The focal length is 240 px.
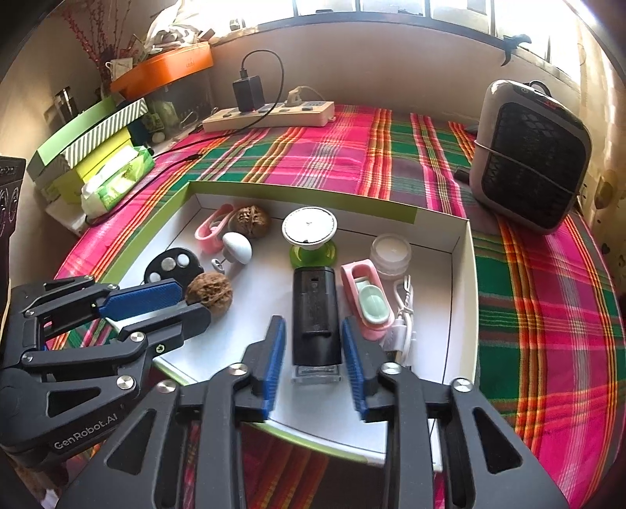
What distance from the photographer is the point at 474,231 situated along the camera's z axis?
175mm

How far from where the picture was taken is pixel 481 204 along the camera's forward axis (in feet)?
0.64

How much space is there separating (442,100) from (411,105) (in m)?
0.07

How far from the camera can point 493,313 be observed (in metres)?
0.13

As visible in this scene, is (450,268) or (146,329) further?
(450,268)

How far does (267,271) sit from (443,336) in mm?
125

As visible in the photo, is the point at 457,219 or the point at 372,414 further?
the point at 457,219

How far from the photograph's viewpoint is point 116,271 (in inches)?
5.65

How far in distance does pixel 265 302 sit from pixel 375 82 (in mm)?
476

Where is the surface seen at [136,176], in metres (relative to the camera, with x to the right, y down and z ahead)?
(-0.280, -0.137, 0.293)

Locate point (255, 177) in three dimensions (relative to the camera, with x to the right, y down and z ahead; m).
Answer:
(-0.062, -0.094, 0.252)

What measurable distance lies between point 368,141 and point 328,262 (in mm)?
218

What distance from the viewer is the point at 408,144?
281 mm

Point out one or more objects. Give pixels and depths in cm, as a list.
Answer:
- plaid cloth (391,156): 25.7 cm
- pink holder (367,301): 12.2 cm
- pink clip (211,227): 18.2 cm
- black case (315,313): 11.9 cm

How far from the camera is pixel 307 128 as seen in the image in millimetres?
332

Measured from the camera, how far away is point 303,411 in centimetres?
11.0

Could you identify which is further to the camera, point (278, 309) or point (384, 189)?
point (384, 189)

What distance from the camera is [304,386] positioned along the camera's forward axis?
0.12 metres
